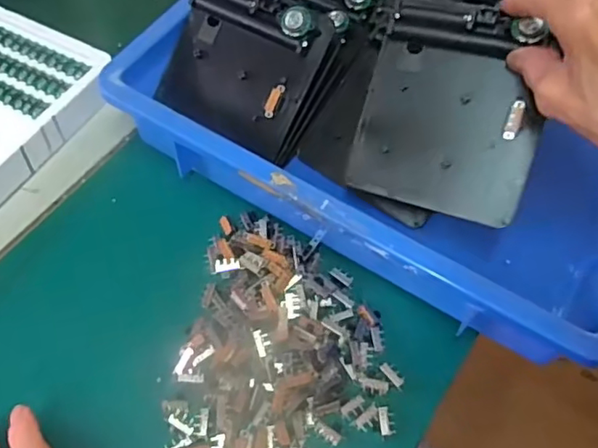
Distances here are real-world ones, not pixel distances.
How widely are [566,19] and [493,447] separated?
0.994 meters

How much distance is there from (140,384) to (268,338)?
0.087 meters

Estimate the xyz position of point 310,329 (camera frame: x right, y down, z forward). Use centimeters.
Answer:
(0.7, 6.7, 36.6)

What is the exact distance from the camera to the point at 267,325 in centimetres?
36.5

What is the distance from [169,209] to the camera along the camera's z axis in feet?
1.390

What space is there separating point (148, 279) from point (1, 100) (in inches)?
7.58

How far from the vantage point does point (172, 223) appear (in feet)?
1.376

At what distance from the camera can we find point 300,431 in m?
0.340

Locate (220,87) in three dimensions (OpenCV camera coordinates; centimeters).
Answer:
(-5.8, -10.1, 41.6)

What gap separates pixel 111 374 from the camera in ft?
1.211

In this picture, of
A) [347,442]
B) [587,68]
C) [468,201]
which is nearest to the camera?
[587,68]

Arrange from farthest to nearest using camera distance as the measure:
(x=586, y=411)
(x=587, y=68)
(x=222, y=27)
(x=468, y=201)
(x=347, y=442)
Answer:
(x=586, y=411) > (x=222, y=27) > (x=468, y=201) > (x=347, y=442) > (x=587, y=68)

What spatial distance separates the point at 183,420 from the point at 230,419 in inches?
1.11

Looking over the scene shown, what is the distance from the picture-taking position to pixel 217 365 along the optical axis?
356 millimetres

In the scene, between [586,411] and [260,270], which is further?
[586,411]

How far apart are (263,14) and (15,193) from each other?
0.224m

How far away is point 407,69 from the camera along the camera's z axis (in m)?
0.383

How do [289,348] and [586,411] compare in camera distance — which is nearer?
[289,348]

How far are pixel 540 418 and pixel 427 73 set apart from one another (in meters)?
0.922

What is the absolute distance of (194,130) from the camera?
0.375 meters

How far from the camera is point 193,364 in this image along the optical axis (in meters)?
0.357

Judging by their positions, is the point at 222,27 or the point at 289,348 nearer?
the point at 289,348

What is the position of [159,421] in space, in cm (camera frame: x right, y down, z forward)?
(-8.4, 11.8, 34.3)
